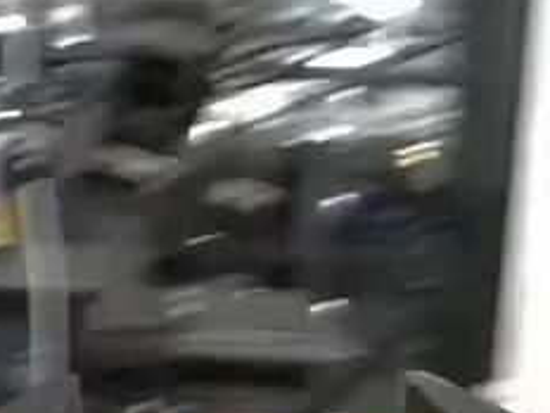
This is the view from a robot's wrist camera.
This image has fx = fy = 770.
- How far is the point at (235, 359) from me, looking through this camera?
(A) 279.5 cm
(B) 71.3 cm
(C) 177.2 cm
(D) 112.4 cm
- D
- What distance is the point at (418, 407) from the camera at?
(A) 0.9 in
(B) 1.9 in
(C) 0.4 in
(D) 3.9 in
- D
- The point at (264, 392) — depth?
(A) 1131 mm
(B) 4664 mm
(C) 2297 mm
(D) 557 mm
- A
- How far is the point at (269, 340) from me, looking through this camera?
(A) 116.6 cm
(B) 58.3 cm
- A
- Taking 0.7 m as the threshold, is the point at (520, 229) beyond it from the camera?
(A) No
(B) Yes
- B
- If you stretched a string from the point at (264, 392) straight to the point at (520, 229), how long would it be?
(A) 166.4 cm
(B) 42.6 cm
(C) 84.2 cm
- B
